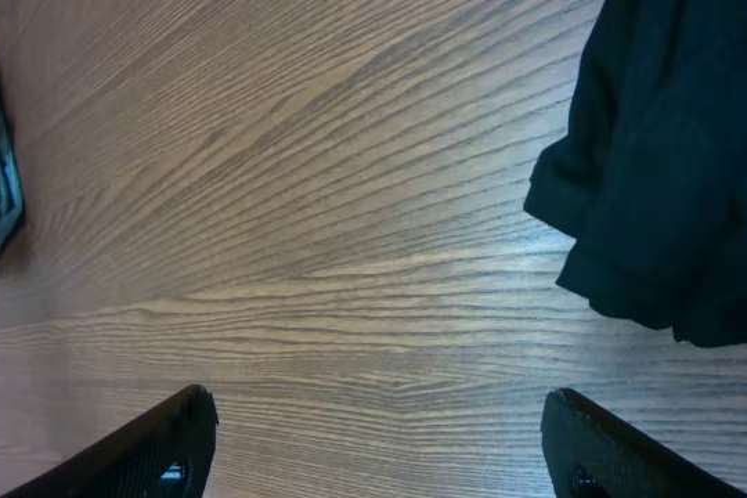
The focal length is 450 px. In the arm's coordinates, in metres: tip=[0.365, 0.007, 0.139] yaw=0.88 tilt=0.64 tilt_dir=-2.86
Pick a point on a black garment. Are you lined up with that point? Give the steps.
Black garment: at (678, 180)
Spot straight below the gripper: (536, 296)
Gap right in the picture ≈ 0.055 m
Gap up in the picture ≈ 0.054 m
Picture right, in the arm's axes = (cos(yaw), sin(yaw)) = (cos(0.88), sin(0.88)) = (0.637, 0.771)
Picture up, in the arm's axes = (-sin(yaw), cos(yaw)) = (-0.771, 0.637)
Move = gap right × picture right + gap up × picture up = 0.055 × (0.637, 0.771) + 0.054 × (-0.771, 0.637) = (-0.007, 0.077) m
Target = tip + move = (0.365, 0.007) + (-0.007, 0.077) = (0.358, 0.084) m
Distance to move = √((-0.007)² + 0.077²) = 0.077 m
Lined up (within 0.02 m)? 0.077 ≥ 0.02, so no
